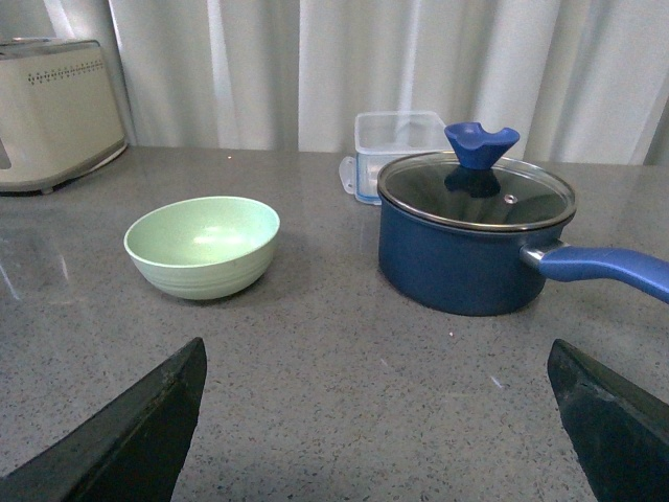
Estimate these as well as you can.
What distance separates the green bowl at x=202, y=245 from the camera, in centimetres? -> 42.3 centimetres
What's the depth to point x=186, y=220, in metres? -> 0.415 metres
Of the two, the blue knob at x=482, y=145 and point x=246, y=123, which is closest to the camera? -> the blue knob at x=482, y=145
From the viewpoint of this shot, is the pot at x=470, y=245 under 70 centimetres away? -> yes
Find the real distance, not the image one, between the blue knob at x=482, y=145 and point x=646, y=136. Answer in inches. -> 21.3 inches
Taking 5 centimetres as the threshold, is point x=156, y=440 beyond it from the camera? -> yes
